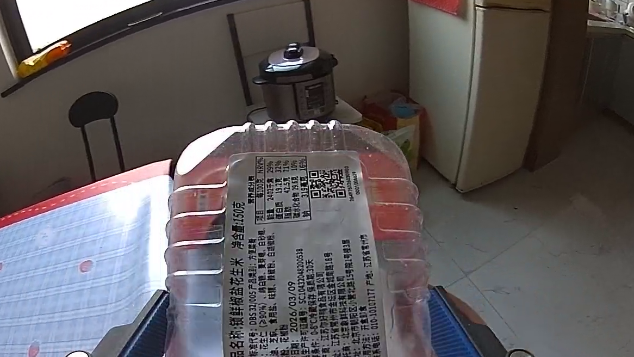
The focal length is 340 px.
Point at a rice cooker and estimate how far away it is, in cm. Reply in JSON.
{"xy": [294, 78], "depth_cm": 107.0}
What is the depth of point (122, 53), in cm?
112.4
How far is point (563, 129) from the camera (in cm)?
136.9
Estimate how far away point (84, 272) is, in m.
0.419
